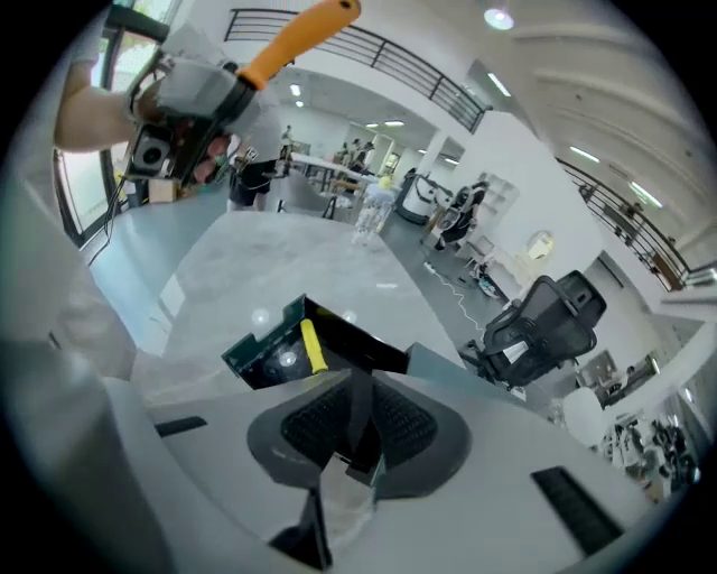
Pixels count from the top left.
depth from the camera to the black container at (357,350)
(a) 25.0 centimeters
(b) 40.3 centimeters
(a)
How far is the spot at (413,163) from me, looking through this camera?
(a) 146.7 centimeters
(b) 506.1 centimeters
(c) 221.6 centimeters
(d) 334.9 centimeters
(b)
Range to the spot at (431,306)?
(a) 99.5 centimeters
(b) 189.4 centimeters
(b)
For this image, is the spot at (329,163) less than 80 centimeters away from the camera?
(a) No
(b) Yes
(a)
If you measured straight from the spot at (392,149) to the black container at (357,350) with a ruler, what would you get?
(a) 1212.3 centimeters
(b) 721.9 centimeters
(b)
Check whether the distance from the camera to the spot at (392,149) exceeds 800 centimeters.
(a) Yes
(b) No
(b)
